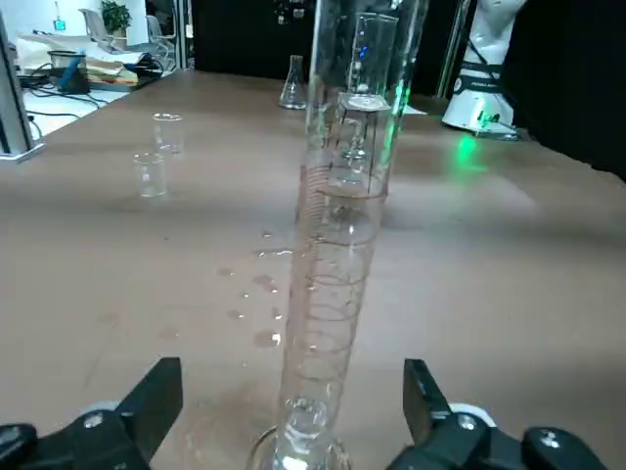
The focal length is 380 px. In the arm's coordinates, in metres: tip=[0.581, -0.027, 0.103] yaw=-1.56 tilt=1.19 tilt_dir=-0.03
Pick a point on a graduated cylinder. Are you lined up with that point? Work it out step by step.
Graduated cylinder: at (333, 265)
Spot straight below the gripper: (288, 442)
Error right in the image ≈ 0.011 m
Error up in the image ≈ 0.006 m
Image right, in the arm's axes = (cos(yaw), sin(yaw)) = (cos(-1.56), sin(-1.56)) = (0.011, -1.000)
Image up, in the arm's axes = (-sin(yaw), cos(yaw)) = (1.000, 0.011)
Move = error right × image right + error up × image up = 0.011 × (0.011, -1.000) + 0.006 × (1.000, 0.011) = (0.006, -0.011) m
Goal = tip + move = (0.581, -0.027) + (0.006, -0.011) = (0.587, -0.038) m
Length of the move = √(0.006² + (-0.011)²) = 0.013 m
Lined up (within 0.02 m)? 0.013 < 0.02, so yes
